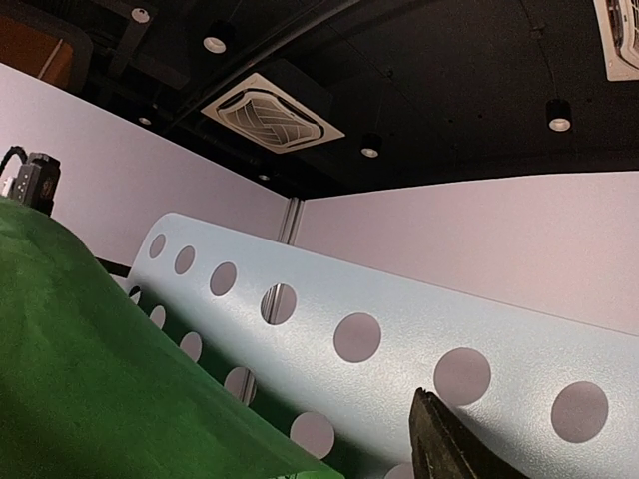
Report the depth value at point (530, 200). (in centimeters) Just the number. 44.6
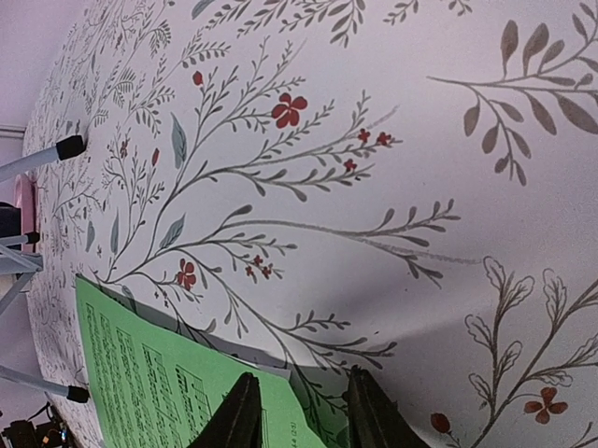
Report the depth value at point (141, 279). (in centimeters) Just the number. 17.3
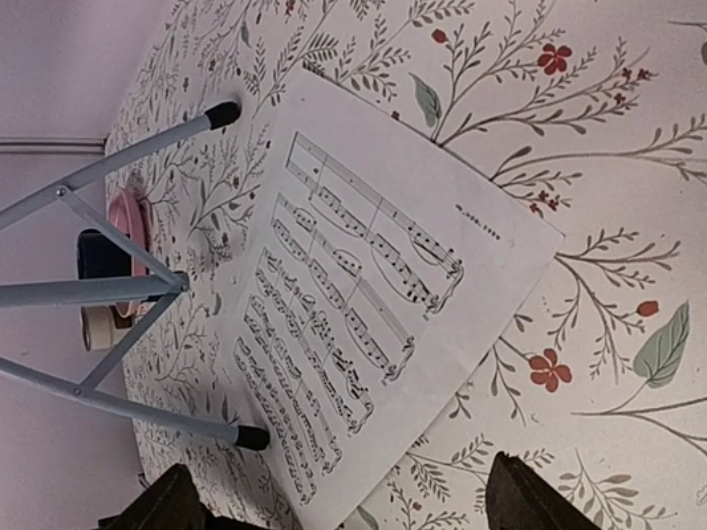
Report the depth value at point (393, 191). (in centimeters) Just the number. 23.1
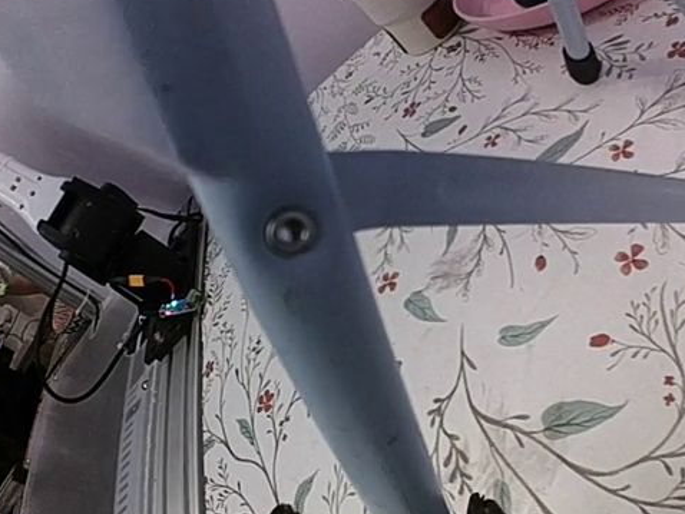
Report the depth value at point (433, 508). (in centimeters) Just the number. 7.5
